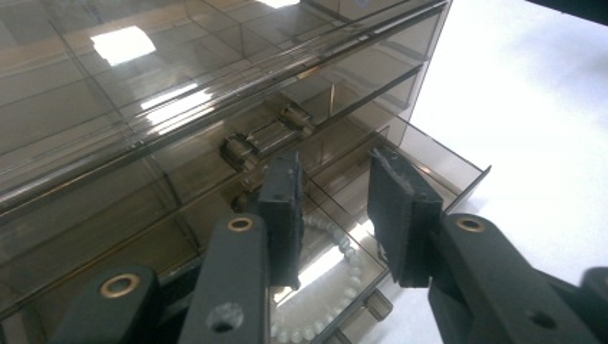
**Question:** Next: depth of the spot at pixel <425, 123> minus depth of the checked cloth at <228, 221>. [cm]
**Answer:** I'd need a view that shows the checked cloth, and this one doesn't.

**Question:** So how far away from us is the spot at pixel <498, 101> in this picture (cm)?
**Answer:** Looks like 26.8cm.

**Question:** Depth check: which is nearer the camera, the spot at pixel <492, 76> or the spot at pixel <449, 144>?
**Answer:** The spot at pixel <449, 144> sits closer.

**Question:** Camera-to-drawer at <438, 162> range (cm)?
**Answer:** Approximately 20.0cm.

